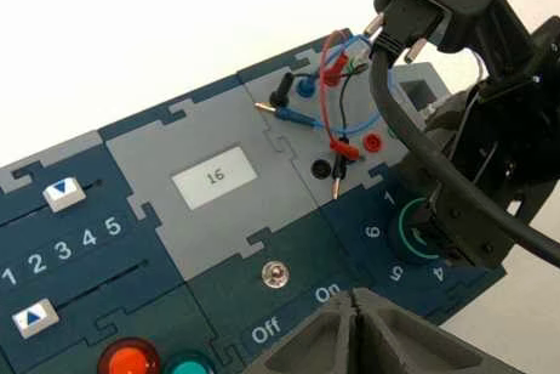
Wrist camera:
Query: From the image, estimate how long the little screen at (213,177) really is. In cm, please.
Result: 4.9 cm.
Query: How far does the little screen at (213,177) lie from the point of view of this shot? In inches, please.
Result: 13.3 in.
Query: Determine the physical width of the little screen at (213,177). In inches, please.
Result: 1.0 in.
